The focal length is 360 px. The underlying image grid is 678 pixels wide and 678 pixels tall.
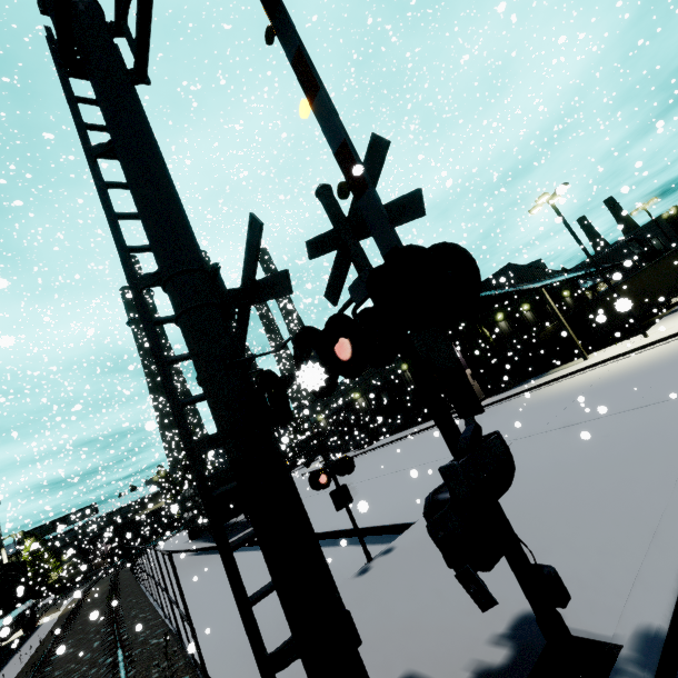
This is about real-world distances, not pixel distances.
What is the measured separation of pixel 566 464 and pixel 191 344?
25.5 feet

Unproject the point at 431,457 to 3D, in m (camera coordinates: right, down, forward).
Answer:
(4.37, 5.56, 16.72)

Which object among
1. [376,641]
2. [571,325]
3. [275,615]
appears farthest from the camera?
[571,325]

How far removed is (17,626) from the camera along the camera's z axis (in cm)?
1828

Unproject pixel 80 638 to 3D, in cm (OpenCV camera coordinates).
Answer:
(-956, 1109, 1344)

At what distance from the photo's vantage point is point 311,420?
164 feet

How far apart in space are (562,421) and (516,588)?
9.24 meters

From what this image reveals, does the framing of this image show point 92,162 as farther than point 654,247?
No

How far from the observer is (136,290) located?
3.82m

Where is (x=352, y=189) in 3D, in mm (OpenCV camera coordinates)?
(146, -1560, 3690)

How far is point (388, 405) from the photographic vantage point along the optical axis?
37.0m

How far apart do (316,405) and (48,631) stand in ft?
106

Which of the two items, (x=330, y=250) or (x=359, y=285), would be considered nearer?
(x=359, y=285)

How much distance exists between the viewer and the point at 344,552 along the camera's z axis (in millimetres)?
10216

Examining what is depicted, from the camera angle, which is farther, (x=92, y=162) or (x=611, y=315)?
(x=611, y=315)

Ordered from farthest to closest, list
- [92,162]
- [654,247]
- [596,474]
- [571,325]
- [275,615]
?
[654,247] > [571,325] > [275,615] > [596,474] > [92,162]

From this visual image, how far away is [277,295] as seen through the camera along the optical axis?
3.51 m

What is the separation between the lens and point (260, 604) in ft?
28.3

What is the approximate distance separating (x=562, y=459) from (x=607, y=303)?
25784 millimetres

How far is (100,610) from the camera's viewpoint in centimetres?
1733

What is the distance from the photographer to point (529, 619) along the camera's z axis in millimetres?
3730

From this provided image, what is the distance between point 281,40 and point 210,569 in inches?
735

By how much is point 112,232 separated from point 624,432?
9.86m
